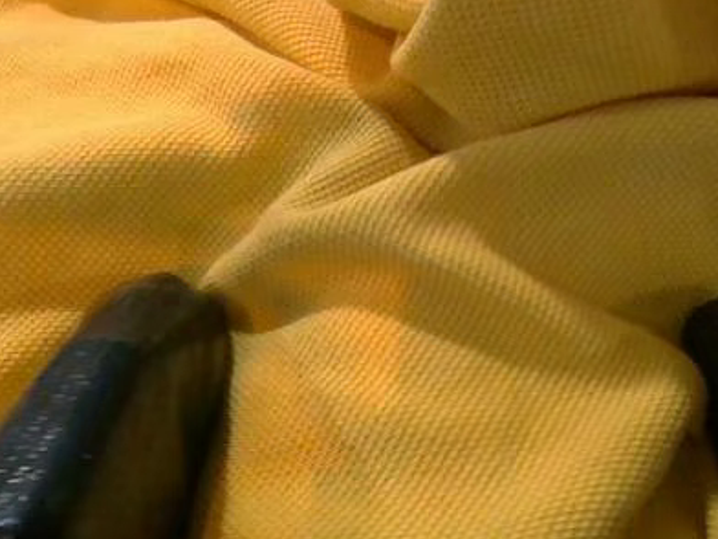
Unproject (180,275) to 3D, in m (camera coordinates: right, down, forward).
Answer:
(-0.023, 0.001, 0.099)

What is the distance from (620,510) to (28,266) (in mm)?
72

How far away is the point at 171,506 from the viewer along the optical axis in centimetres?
7.5

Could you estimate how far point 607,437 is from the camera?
0.242 feet

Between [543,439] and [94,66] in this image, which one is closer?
[543,439]

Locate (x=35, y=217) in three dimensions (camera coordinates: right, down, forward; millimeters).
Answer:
(-38, -6, 91)

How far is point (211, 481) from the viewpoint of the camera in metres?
0.083

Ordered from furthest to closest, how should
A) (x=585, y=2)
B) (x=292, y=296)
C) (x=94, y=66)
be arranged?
1. (x=94, y=66)
2. (x=292, y=296)
3. (x=585, y=2)

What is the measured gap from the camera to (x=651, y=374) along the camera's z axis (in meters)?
0.079

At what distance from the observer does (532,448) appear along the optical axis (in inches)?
2.92

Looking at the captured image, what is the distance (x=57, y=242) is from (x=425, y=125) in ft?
0.157

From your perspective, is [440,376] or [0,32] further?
[0,32]

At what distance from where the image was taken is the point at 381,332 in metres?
0.084

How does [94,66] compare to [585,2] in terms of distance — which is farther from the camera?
[94,66]

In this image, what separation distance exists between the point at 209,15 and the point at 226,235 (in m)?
0.043

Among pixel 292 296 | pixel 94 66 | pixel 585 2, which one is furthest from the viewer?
pixel 94 66

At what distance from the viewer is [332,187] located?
94 millimetres

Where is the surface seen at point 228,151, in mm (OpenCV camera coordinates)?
(-17, -16, 101)

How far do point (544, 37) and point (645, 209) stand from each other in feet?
0.077

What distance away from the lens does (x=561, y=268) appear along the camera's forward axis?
84 mm

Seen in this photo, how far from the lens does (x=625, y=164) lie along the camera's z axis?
0.081 m

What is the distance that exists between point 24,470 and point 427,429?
0.122 ft

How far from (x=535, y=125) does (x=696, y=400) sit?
3.6 centimetres
